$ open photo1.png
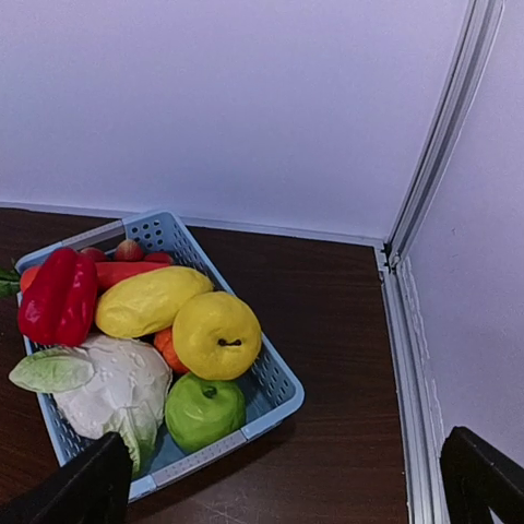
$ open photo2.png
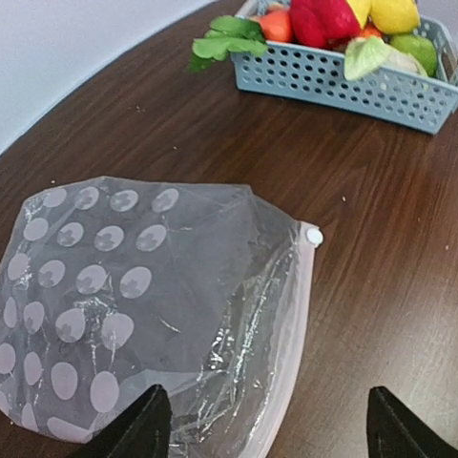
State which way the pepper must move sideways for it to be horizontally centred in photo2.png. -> left
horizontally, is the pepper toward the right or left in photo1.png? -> left
